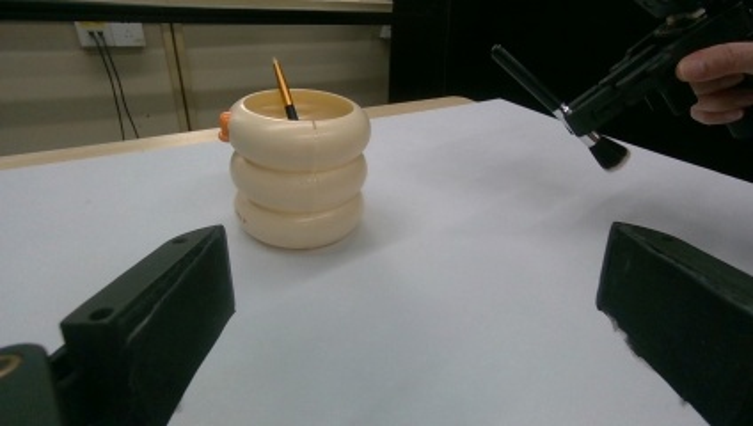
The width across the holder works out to 10cm.
